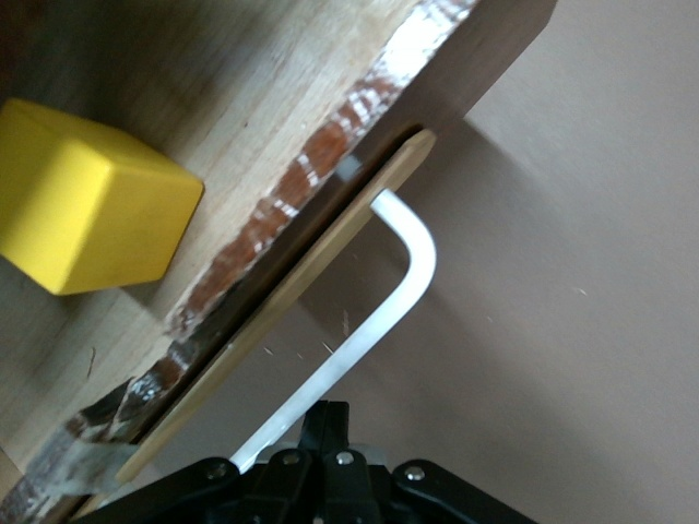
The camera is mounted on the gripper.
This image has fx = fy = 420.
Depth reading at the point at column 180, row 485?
Somewhere near 10.5 centimetres.
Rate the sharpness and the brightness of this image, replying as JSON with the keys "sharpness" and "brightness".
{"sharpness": "slightly soft", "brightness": "somewhat dim"}
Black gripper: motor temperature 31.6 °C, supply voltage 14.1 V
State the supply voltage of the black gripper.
The black gripper's supply voltage is 14.1 V.
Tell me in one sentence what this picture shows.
A bent silver rod and a thin wooden stick lie along the edge of a wooden board, with a yellow block resting on the board.
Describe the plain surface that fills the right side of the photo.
It is a smooth, flat, greyish-brown surface with a few tiny light specks on it.
